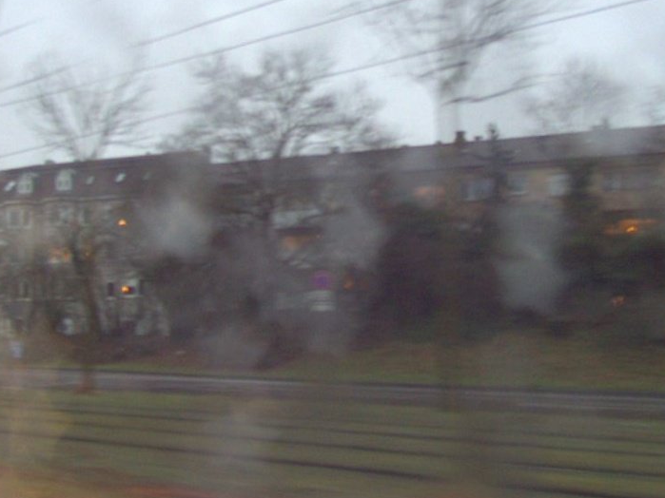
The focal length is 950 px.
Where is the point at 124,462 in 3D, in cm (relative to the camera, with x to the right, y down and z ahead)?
(-224, 223, 998)

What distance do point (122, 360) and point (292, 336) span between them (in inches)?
533

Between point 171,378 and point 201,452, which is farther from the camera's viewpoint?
point 171,378

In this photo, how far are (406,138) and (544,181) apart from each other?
1152 inches

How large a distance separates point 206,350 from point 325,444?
103ft

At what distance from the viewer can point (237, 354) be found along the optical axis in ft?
125

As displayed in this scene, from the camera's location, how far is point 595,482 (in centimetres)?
872

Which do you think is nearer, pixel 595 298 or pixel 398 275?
pixel 595 298

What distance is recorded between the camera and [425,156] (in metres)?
70.6

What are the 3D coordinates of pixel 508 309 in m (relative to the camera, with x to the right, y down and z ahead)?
(5.79, 1.96, 31.50)

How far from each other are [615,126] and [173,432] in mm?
26881

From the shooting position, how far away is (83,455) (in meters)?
10.7

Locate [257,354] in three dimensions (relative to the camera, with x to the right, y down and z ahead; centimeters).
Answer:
(-283, 387, 3554)

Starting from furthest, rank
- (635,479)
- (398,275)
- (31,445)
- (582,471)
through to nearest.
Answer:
(398,275) → (31,445) → (582,471) → (635,479)

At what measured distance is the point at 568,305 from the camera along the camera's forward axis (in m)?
30.1

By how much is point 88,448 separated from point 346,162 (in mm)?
29140

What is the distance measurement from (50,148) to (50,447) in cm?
1302

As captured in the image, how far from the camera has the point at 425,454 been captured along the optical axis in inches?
428

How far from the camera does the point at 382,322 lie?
34.6 metres

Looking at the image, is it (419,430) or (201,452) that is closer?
(201,452)

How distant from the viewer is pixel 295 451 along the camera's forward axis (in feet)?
37.0

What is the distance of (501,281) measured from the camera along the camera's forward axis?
31.4 m

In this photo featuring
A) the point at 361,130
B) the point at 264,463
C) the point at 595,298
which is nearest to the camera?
the point at 264,463
